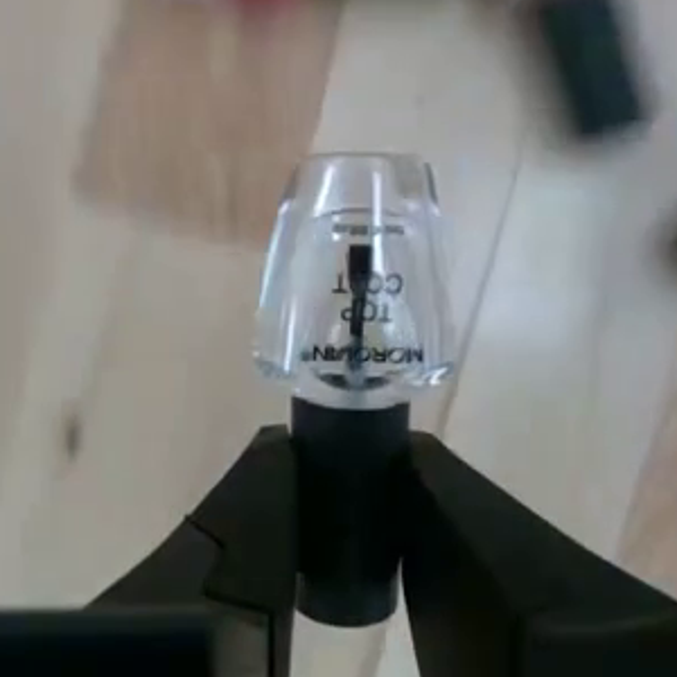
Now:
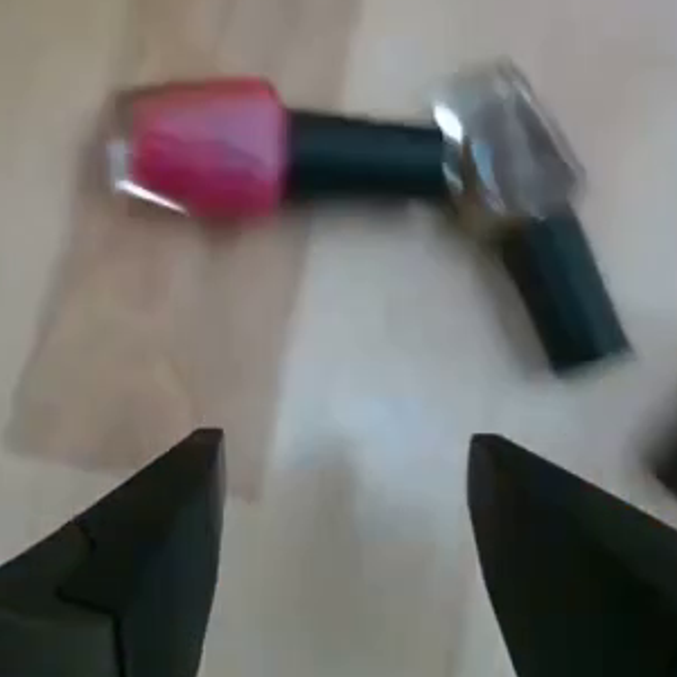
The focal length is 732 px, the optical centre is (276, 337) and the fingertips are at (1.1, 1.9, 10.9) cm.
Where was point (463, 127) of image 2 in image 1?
out of view
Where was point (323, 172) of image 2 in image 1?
out of view
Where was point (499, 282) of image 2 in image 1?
[537, 49]
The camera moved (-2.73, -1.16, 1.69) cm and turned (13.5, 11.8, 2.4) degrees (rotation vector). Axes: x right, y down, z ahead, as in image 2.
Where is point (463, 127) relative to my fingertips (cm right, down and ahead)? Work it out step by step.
Same point in image 1: out of view, so can't triangulate
Depth by eye ≈ 14.8 cm
Right of the camera = (x - centre x) × depth / focal length = (463 - 276) × 14.8 / 732 = 3.8 cm
Down from the camera = (y - centre y) × depth / focal length = (127 - 337) × 14.8 / 732 = -4.2 cm
From the fingertips = (right, down, depth) - fingertips = (3.8, -4.2, 14.8) - (1.1, 1.9, 10.9) = (2.7, -6.1, 3.9) cm
Between the fingers? no
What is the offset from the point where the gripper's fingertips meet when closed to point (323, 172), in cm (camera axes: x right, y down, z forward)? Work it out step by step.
Same point in image 1: out of view, so can't triangulate
Depth by eye ≈ 13.8 cm
Right of the camera = (x - centre x) × depth / focal length = (323 - 276) × 13.8 / 732 = 0.9 cm
Down from the camera = (y - centre y) × depth / focal length = (172 - 337) × 13.8 / 732 = -3.1 cm
From the fingertips = (right, down, depth) - fingertips = (0.9, -3.1, 13.8) - (1.1, 1.9, 10.9) = (-0.2, -5.0, 2.9) cm
Between the fingers? no
